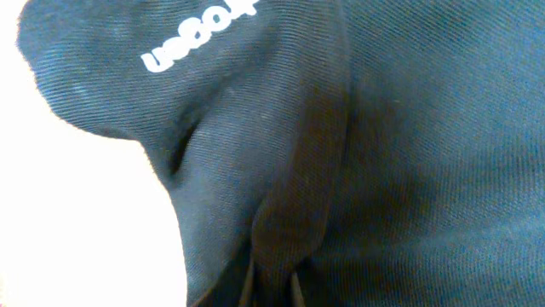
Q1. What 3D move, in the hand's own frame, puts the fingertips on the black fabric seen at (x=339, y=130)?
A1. right: 22 millimeters, up: 39 millimeters and forward: 13 millimeters

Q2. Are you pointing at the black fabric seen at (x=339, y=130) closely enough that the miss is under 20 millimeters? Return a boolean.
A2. false

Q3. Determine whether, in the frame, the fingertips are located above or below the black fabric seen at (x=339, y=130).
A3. below

